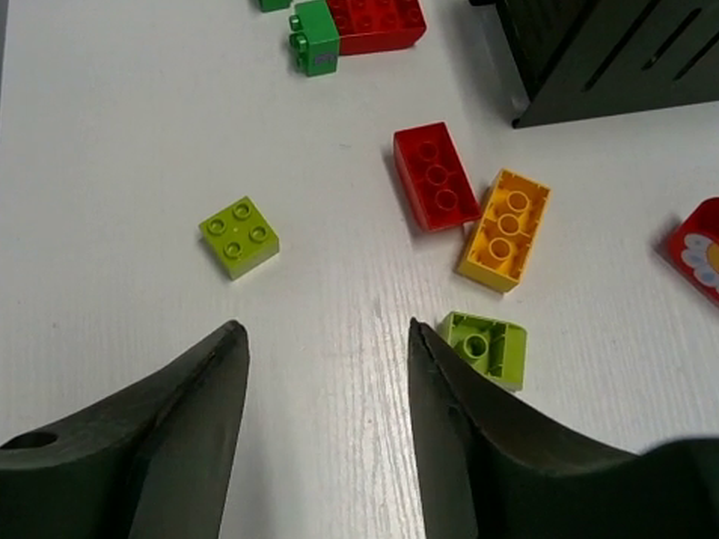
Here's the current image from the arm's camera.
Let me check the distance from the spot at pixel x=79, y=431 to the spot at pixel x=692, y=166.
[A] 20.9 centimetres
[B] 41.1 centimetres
B
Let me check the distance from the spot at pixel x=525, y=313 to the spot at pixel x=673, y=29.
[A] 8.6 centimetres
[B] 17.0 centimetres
B
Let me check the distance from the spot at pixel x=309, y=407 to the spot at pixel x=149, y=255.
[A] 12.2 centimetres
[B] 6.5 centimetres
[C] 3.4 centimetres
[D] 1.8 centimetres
A
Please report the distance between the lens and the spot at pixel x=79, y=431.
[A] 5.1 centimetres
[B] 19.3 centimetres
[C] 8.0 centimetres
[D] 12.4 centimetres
C
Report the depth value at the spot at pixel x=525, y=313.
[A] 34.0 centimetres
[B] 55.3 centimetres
A
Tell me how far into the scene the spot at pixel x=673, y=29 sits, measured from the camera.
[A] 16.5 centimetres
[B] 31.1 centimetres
B
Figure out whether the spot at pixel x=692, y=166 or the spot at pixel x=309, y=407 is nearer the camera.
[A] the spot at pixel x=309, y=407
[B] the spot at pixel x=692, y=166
A
